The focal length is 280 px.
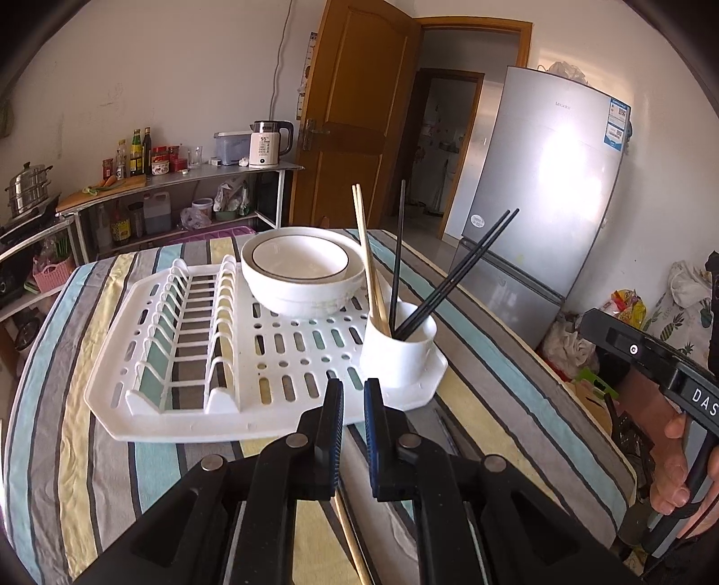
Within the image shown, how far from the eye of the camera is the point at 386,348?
246 millimetres

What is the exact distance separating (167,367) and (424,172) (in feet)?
12.685

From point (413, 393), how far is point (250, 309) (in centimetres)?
22.3

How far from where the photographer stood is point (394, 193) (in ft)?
10.163

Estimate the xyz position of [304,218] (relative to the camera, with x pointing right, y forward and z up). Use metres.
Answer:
(-0.306, 1.561, 0.573)

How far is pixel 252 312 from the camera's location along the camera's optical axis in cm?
33.4

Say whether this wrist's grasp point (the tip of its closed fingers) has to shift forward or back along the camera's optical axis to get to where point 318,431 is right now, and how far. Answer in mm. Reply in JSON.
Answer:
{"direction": "back", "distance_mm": 46}

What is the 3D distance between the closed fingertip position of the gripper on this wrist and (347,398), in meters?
0.130

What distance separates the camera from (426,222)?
11.197 feet

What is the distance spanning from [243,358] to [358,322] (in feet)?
0.492

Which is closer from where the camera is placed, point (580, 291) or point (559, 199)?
point (559, 199)

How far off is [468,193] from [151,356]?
2.989 m

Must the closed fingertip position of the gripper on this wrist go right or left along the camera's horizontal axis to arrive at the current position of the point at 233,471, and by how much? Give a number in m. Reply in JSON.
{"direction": "left", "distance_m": 0.036}

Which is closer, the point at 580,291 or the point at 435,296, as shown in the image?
the point at 435,296

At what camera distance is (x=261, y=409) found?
0.224 metres

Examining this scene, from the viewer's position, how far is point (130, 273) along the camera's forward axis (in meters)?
0.355

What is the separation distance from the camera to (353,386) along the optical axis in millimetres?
268

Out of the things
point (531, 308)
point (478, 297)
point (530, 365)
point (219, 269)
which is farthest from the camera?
point (478, 297)

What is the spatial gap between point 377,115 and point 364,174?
1.386 feet

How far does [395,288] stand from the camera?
11.18 inches

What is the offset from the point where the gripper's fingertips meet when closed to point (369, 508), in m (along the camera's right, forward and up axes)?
(0.011, 0.047, -0.116)

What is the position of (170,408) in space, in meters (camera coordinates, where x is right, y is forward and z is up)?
(-0.172, 0.204, -0.087)

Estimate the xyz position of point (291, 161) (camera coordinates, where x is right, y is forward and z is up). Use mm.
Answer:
(-355, 1317, 838)

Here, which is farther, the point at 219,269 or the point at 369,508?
the point at 219,269

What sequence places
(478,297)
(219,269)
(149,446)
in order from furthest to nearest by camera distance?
(478,297) > (219,269) > (149,446)

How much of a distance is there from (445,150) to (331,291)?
4.046 meters

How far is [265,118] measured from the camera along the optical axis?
1305 mm
